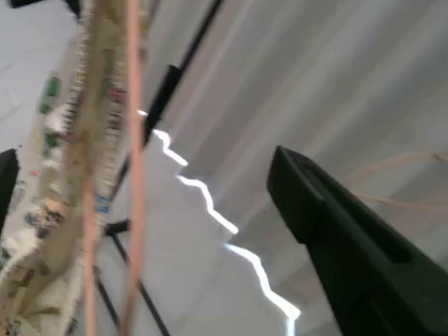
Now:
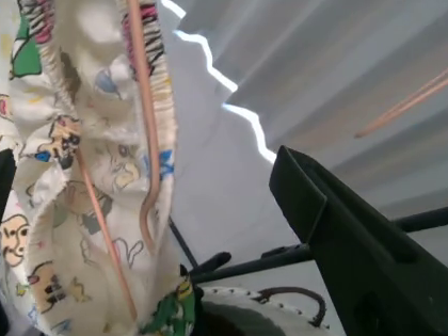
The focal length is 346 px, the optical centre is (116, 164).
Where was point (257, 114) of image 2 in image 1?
[258, 256]
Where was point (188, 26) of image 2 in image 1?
[188, 172]
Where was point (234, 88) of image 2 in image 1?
[235, 230]
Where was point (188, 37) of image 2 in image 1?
[189, 182]
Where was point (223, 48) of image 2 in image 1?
[222, 194]
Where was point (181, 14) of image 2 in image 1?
[183, 163]
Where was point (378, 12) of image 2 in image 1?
[358, 171]
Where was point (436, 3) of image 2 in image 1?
[404, 167]
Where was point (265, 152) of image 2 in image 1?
[270, 294]
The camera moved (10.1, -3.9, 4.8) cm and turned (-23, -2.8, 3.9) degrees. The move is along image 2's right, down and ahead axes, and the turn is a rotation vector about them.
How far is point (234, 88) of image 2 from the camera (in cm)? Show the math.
Match in image 1: (235, 230)
Lens distortion: small
With the camera's turn undone = (235, 230) rotated by (23, 2.8, -3.9) degrees = (255, 80)
Shift in x = 255 - 234 = 21 px
Pixels from centre = 255 - 116 = 139 px
Depth = (focal length · move right - pixels from centre · move ahead) / shift = (346 · 10.1 - 139 · 4.8) / 21 = (3494.6 - 667.2) / 21 = 2827.4 / 21 = 134.6 cm
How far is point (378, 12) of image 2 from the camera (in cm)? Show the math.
Match in image 1: (358, 171)
Lens distortion: too large to triangulate
Estimated depth ≈ 85.3 cm
